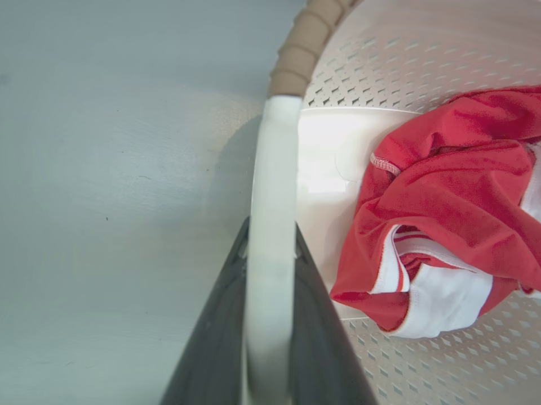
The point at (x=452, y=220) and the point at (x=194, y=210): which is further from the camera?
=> Probably the point at (x=194, y=210).
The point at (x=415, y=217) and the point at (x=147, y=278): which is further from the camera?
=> Probably the point at (x=147, y=278).
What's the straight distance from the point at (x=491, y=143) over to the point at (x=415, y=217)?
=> My estimate is 8.2 cm.
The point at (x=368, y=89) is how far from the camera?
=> Approximately 18.4 cm.
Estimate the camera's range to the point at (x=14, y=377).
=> Its depth is about 18.9 cm.
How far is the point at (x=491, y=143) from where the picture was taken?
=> 18.8 cm, roughly.
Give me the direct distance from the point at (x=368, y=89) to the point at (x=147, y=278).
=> roughly 20.8 cm
